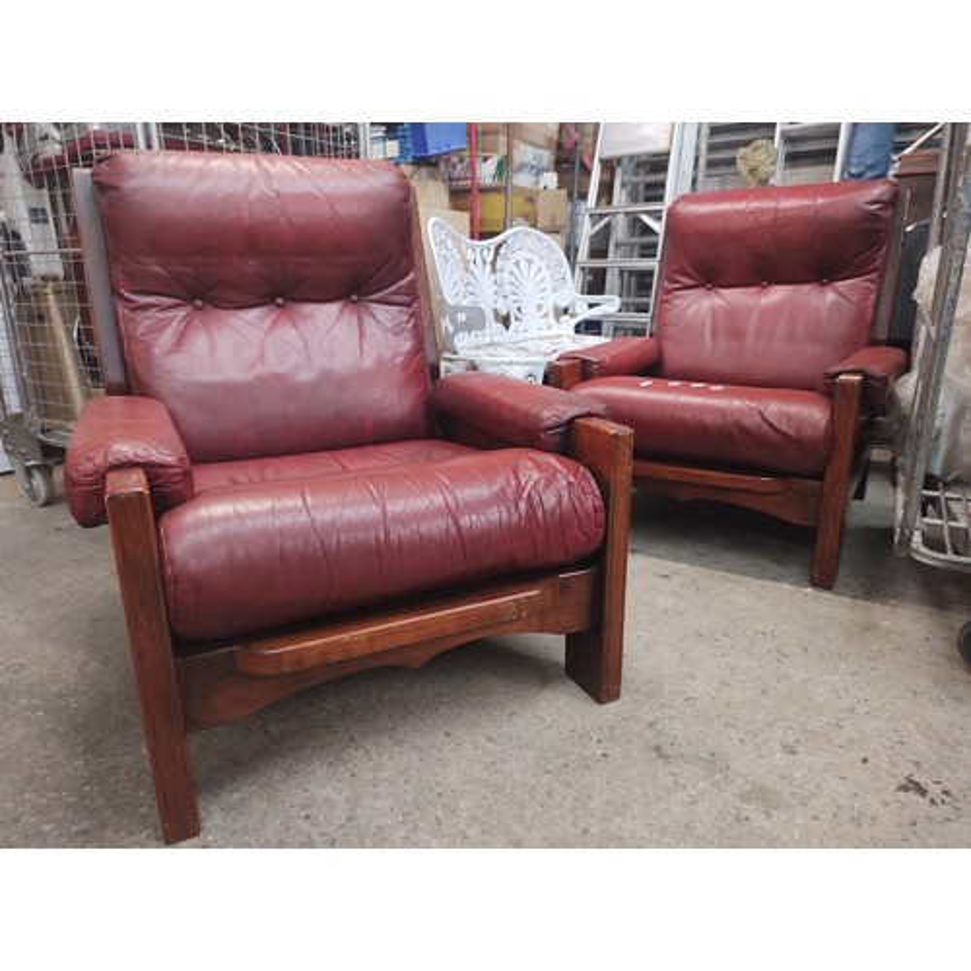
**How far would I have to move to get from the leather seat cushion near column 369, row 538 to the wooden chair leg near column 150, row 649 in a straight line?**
0.31 metres

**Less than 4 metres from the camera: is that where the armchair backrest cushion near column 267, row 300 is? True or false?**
True

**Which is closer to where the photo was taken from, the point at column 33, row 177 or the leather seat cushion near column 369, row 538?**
The leather seat cushion near column 369, row 538

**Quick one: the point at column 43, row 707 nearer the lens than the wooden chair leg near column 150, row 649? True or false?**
False

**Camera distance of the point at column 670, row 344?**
2.30 metres

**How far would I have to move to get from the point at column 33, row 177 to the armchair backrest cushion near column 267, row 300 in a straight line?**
1.18 metres

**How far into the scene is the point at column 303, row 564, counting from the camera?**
1.15 metres

